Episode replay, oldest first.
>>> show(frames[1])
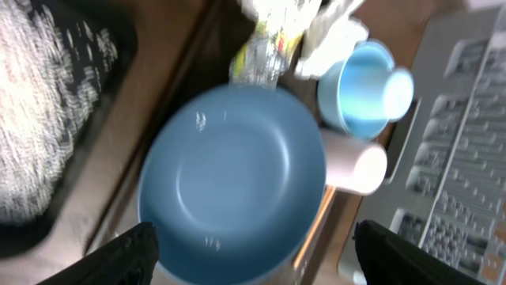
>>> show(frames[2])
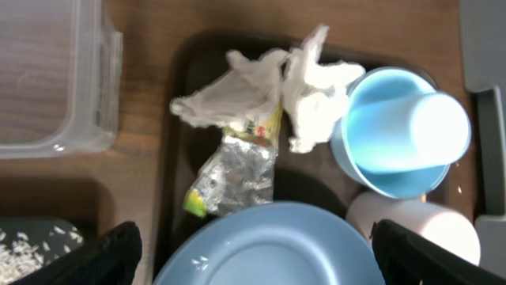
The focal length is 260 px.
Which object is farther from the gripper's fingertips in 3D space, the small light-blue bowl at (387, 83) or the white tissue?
small light-blue bowl
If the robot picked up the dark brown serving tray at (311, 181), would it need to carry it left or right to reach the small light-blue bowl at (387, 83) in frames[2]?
right
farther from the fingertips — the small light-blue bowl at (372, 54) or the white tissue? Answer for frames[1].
small light-blue bowl
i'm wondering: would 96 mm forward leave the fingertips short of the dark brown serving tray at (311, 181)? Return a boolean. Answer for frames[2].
true
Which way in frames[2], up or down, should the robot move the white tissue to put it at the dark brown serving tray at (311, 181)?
down
